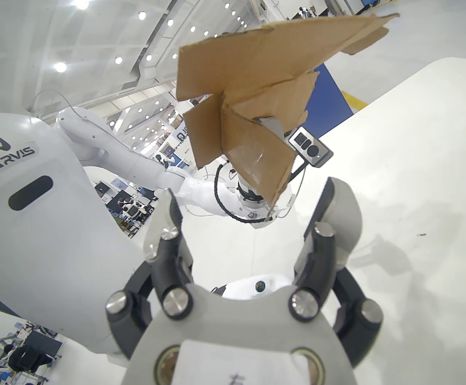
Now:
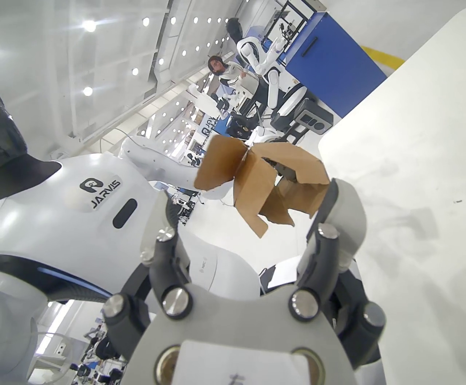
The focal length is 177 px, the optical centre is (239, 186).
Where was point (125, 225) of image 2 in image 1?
[27, 207]
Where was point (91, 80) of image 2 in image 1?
[68, 57]
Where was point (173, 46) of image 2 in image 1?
[164, 46]
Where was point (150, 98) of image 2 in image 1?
[128, 91]
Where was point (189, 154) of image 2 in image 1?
[158, 156]
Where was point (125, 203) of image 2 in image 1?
[35, 180]
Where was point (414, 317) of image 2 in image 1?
[370, 364]
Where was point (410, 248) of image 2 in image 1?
[369, 280]
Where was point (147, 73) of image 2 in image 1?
[131, 65]
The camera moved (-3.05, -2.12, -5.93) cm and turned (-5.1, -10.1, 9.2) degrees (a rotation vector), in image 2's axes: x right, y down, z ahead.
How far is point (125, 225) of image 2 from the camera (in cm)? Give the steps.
Match in image 1: (27, 207)
Lens distortion: too large to triangulate
Estimated depth ≈ 32.9 cm
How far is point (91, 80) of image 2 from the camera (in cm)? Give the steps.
Match in image 1: (68, 57)
Lens distortion: too large to triangulate
Estimated depth ≈ 367.8 cm
